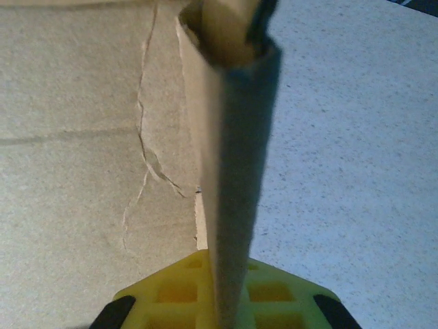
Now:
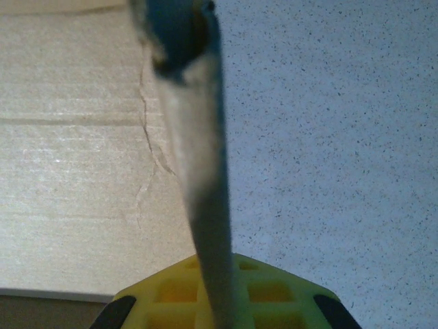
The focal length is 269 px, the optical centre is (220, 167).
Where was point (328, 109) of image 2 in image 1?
[312, 125]
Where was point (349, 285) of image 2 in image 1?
hidden
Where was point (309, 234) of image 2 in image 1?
[295, 251]
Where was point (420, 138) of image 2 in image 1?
[399, 154]
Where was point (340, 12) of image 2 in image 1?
[323, 30]
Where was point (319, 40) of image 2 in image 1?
[303, 57]
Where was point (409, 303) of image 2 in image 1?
[391, 315]
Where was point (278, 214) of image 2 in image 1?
[265, 232]
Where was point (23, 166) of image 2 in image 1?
out of view
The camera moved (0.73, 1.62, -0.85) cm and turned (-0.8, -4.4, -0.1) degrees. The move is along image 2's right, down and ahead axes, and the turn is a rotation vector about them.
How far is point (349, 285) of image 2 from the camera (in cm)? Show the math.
Match in image 1: hidden, so can't triangulate
Depth: about 33.7 cm
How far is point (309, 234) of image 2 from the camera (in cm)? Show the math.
Match in image 1: (295, 251)
Lens distortion: small
Corrected for the turn = (295, 251) rotated by (0.8, 4.4, 0.1) degrees = (317, 249)
Shift in y = 249 - 234 = 15 px
Pixels from centre = 249 - 167 = 82 px
Depth = (focal length * move down - pixels from centre * move ahead) / shift = (269 * 1.62 - 82 * (-0.85)) / 15 = (435.78 - (-69.7)) / 15 = 505.48 / 15 = 33.7 cm
